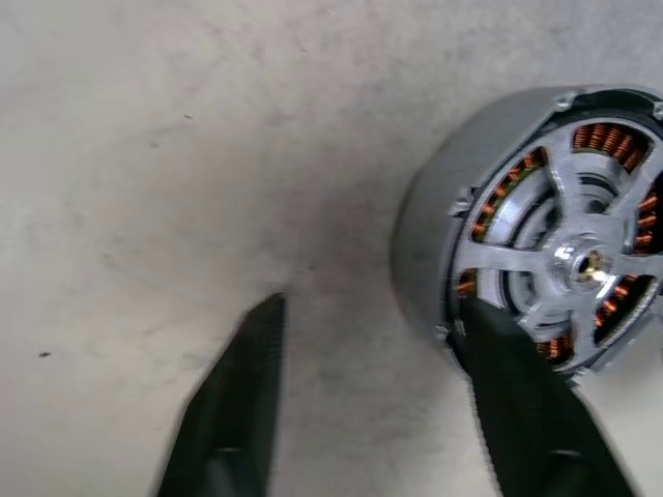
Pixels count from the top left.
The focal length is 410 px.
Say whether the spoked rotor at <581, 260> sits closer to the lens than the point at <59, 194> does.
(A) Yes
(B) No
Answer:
B
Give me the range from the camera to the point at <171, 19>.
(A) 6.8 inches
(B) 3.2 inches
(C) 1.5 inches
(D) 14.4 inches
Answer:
B
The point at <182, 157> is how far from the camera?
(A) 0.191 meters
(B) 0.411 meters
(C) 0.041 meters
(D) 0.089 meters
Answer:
D
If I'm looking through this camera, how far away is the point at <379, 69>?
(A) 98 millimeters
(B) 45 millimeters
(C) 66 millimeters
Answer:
A
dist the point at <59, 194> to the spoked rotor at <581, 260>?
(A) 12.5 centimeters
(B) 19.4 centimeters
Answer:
A
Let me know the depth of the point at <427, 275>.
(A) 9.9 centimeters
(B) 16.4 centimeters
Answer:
A
